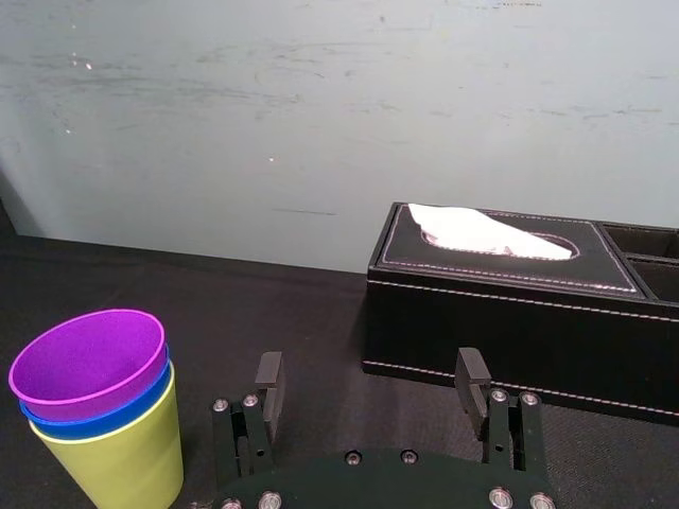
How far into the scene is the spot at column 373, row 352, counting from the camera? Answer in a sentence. It's roughly 315 millimetres from the lens.
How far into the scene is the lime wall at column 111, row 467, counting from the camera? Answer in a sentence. It's roughly 189 millimetres from the lens.
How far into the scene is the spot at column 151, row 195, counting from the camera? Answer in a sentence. It's roughly 789 millimetres from the lens.
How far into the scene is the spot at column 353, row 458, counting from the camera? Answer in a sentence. It's roughly 123 millimetres from the lens.
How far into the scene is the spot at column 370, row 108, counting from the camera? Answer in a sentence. It's roughly 619 millimetres from the lens.
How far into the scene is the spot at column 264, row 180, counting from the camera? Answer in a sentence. It's roughly 717 millimetres from the lens.
